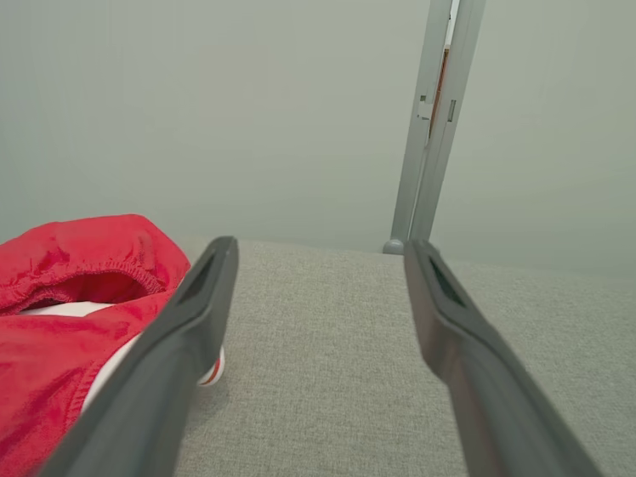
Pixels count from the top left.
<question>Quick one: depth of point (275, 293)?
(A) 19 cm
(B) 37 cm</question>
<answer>B</answer>
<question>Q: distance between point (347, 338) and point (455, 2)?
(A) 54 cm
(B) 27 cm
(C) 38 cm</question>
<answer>A</answer>
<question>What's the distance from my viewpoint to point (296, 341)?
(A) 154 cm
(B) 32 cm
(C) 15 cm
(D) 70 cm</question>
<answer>B</answer>
